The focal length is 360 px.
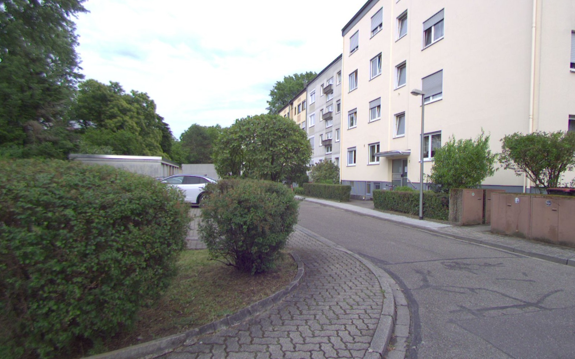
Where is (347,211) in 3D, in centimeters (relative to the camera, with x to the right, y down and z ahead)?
(279, 144, 1686)

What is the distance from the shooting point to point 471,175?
1216cm

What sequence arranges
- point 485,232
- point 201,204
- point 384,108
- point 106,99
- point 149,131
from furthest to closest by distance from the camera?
point 149,131
point 106,99
point 384,108
point 485,232
point 201,204

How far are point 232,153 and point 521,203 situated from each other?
7334 mm

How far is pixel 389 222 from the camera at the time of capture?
42.3ft

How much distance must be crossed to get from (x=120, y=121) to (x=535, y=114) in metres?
46.1

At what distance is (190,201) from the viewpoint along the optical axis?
351 centimetres

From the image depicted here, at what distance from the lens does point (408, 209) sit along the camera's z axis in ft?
46.5

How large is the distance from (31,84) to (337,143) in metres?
24.5

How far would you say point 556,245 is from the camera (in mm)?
7675

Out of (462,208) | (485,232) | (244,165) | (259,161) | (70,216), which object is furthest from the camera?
(462,208)

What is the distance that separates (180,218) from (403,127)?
65.1 ft

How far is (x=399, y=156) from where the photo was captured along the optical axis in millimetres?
20512

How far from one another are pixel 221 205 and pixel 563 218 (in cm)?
775

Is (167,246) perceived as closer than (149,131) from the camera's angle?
Yes

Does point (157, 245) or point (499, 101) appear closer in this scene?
point (157, 245)

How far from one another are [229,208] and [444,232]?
799 cm

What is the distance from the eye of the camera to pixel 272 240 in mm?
8623

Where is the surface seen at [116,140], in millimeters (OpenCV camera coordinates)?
(-18977, -4169, 41344)

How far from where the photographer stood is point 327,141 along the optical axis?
37.7m

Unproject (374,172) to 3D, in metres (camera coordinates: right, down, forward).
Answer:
(5.69, -0.42, 23.57)

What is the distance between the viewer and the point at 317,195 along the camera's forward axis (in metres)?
25.8

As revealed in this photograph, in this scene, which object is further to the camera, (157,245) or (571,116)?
(571,116)
